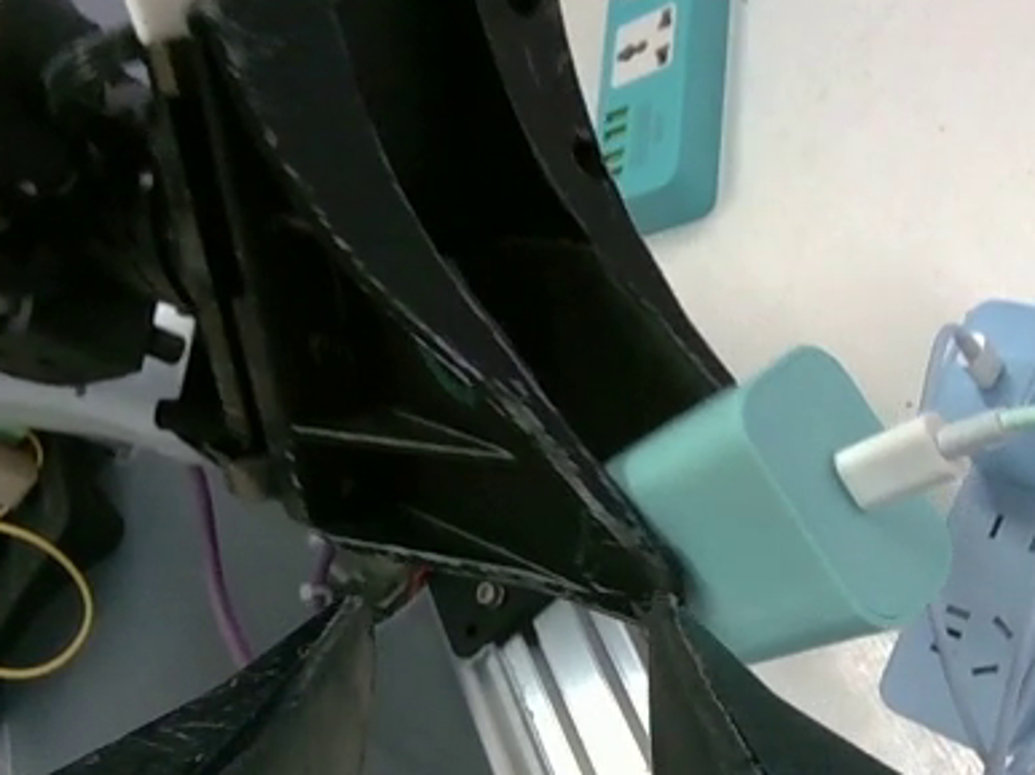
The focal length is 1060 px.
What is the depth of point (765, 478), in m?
0.147
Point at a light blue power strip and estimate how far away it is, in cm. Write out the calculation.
Location: (668, 1)
Opposite edges: (604, 57), (725, 65)
Apparent size = √((725 - 604)² + (65 - 57)²) = 121 px
Real size ≈ 5.6 cm
Depth = focal length × real size / apparent size = 1060 × 5.6 / 121 = 49.1 cm
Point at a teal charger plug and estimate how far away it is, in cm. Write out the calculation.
Location: (795, 569)
Opposite edges: (717, 395), (859, 635)
Apparent size = √((859 - 717)² + (635 - 395)²) = 279 px
Real size ≈ 4.0 cm
Depth = focal length × real size / apparent size = 1060 × 4.0 / 279 = 15.2 cm
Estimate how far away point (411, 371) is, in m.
0.189
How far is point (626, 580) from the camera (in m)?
0.169
